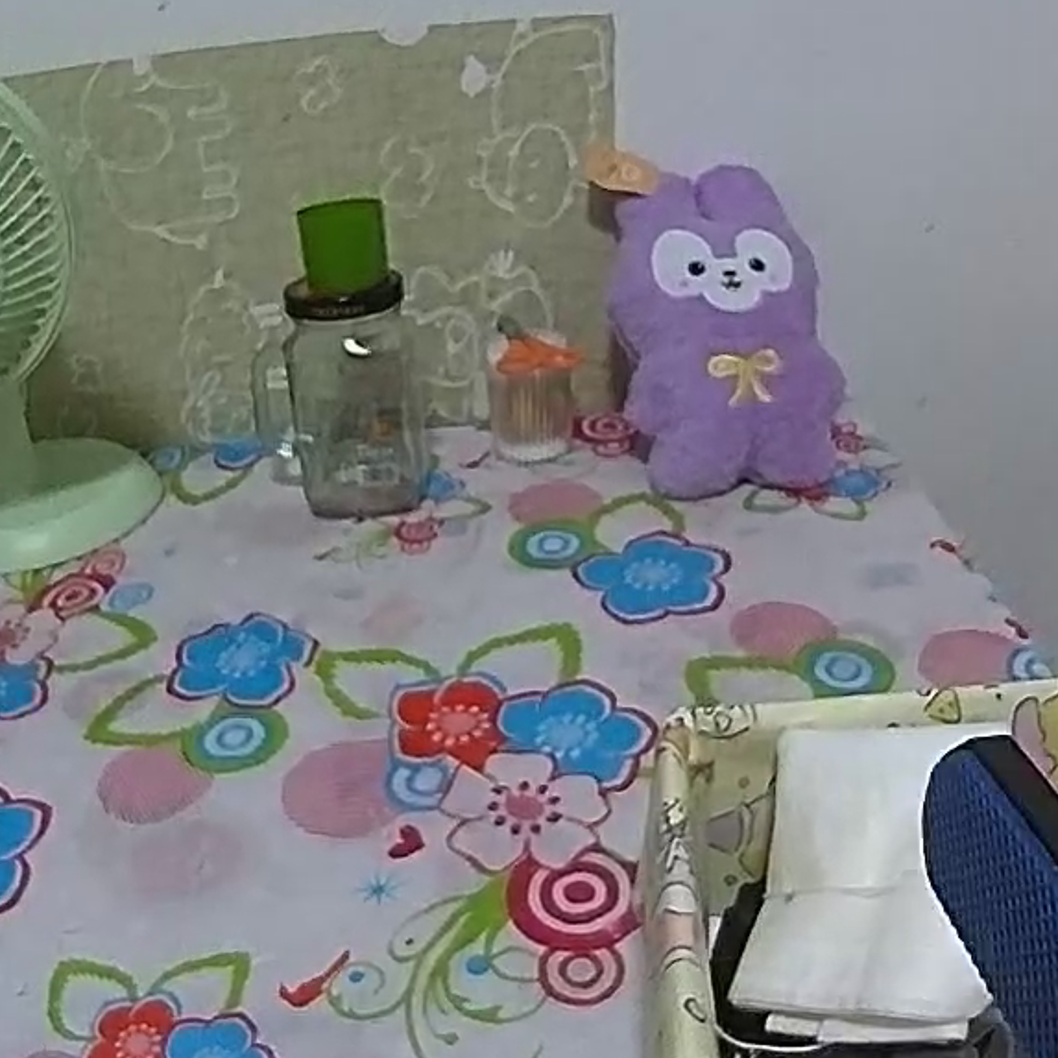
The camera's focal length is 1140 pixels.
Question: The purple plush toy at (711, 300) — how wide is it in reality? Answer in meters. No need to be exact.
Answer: 0.12 meters

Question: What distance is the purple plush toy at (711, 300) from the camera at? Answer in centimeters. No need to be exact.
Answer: 68 centimeters

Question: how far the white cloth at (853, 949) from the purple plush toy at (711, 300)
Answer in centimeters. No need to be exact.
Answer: 48 centimeters

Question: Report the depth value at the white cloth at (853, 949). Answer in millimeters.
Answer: 258 millimeters

